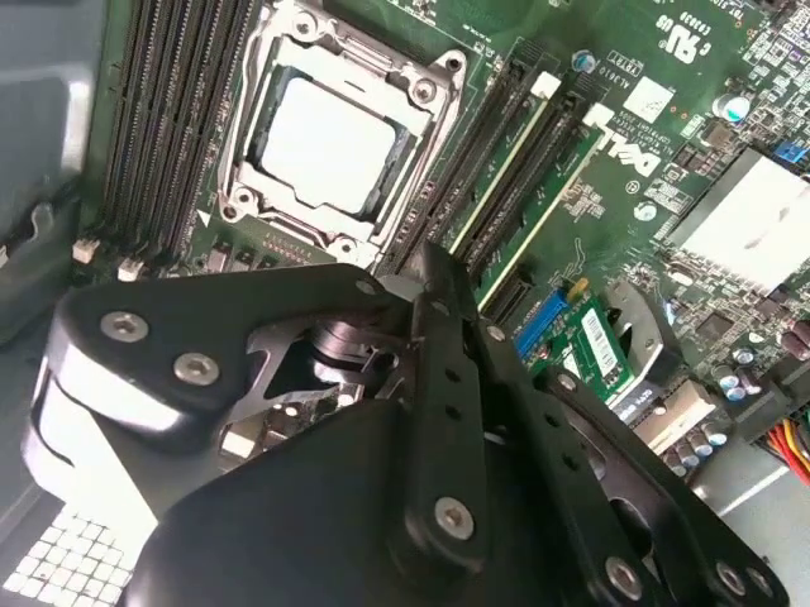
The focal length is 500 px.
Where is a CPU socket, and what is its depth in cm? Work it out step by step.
Pixel: (342, 127)
Endpoints: (302, 239), (366, 34)
Size in pixels = sqrt((366 - 302)**2 + (239 - 34)**2) = 215 px
True size ~ 8.3 cm
Depth = focal length * true size / size in pixels = 500 * 8.3 / 215 = 19.3 cm
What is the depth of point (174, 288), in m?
0.087
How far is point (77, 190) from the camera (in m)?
0.216
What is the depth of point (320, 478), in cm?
7.0
